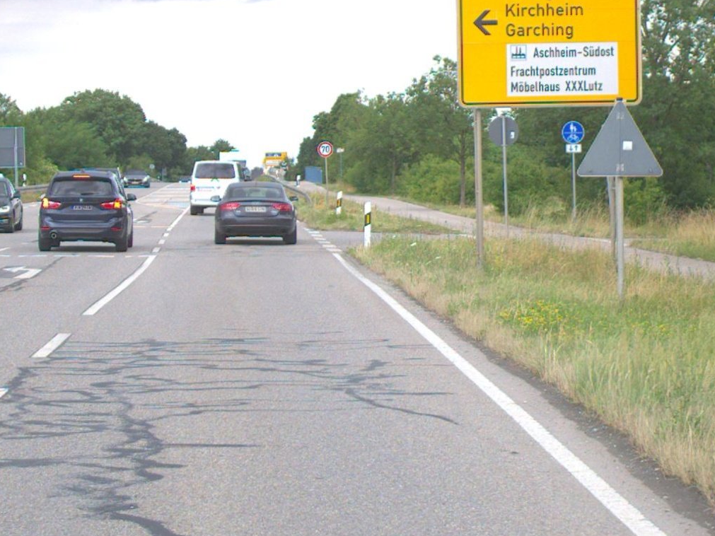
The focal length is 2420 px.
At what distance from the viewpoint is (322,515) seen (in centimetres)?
1084

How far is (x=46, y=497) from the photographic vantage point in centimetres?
1135

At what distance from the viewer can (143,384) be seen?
1756 cm

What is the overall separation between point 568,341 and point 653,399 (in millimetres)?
4269

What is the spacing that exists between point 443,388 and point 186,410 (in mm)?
2358

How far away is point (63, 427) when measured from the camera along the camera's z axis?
14.5 meters

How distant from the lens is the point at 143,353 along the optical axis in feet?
66.9

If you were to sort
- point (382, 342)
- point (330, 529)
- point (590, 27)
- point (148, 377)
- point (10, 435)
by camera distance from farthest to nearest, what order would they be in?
point (590, 27) → point (382, 342) → point (148, 377) → point (10, 435) → point (330, 529)

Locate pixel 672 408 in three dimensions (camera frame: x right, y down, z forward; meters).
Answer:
(1.79, 0.79, 13.89)

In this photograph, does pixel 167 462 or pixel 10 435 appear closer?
pixel 167 462

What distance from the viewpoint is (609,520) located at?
422 inches

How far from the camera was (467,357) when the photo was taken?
19.9 meters

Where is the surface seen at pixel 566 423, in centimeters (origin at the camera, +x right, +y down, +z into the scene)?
(127, 94, 1478)

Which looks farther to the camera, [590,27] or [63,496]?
[590,27]

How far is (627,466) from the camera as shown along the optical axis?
41.6 feet

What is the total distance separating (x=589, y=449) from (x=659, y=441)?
15.7 inches

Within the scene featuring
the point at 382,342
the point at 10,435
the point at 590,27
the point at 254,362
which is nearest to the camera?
the point at 10,435

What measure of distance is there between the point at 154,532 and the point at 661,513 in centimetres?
237

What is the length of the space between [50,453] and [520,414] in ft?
11.4

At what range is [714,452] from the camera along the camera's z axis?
11960 mm

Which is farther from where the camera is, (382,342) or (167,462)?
(382,342)

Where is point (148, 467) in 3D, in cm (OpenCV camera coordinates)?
(-108, 102, 1245)

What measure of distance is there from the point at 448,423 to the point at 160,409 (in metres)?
2.07
